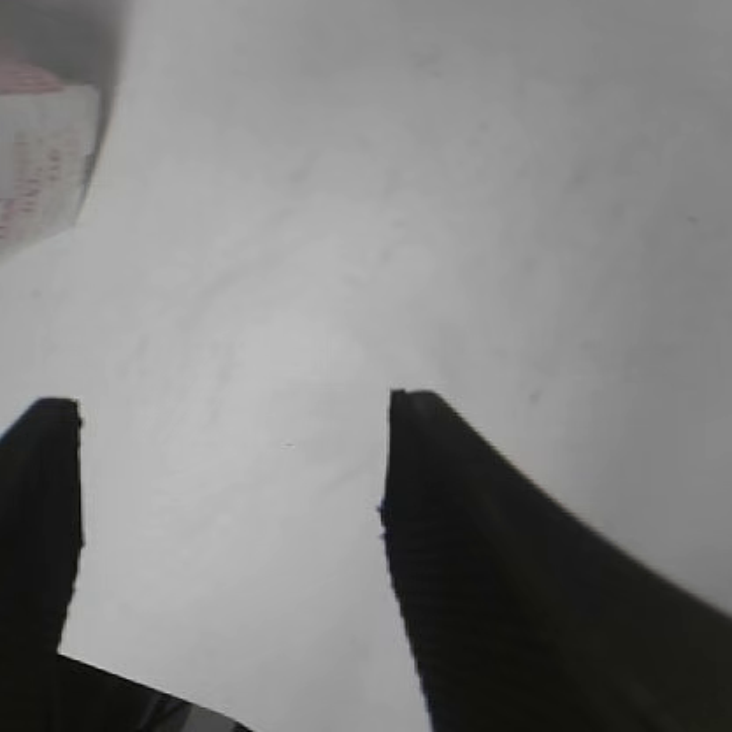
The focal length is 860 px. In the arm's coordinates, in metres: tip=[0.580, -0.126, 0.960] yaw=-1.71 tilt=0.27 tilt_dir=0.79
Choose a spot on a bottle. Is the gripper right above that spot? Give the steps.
Bottle: pixel (20, 172)
Where the gripper would land: (337, 216)
Offset right in the image ≈ -0.085 m
Offset up in the image ≈ 0.021 m
Image right, in the arm's axes = (cos(yaw), sin(yaw)) = (cos(-1.71), sin(-1.71)) = (-0.139, -0.990)
Image up, in the arm's axes = (-sin(yaw), cos(yaw)) = (0.990, -0.139)
Move = offset right × image right + offset up × image up = -0.085 × (-0.139, -0.990) + 0.021 × (0.990, -0.139) = (0.033, 0.081) m
New position = tip + move = (0.580, -0.126) + (0.033, 0.081) = (0.613, -0.045) m
Distance to move = √(0.033² + 0.081²) = 0.087 m
Lined up (within 0.02 m)? 0.087 ≥ 0.02, so no
